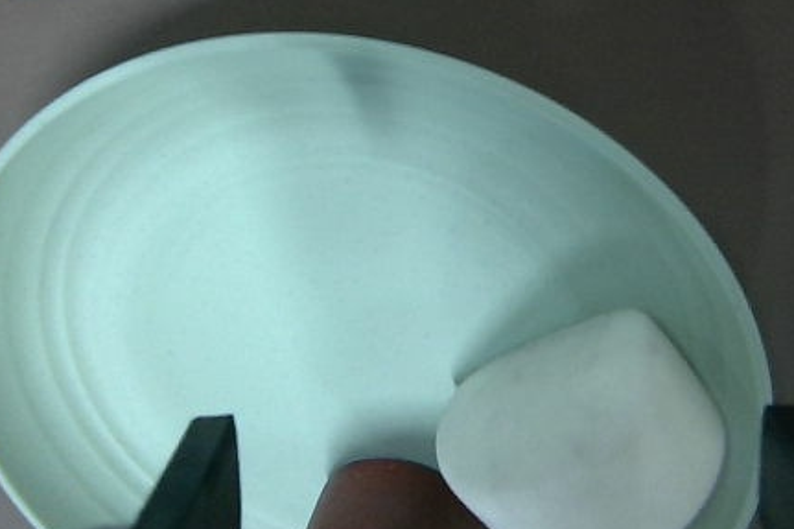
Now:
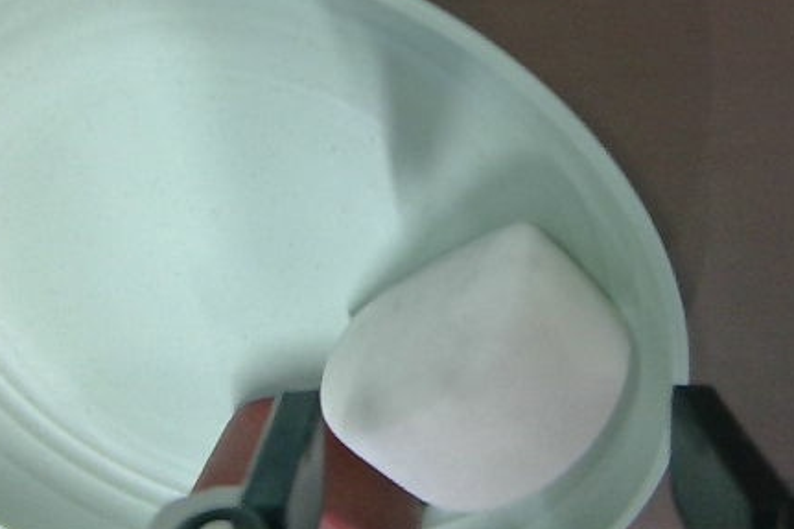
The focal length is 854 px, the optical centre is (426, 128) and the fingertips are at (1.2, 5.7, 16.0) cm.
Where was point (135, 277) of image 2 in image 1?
[248, 353]
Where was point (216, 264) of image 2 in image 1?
[322, 334]
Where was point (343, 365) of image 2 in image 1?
[461, 431]
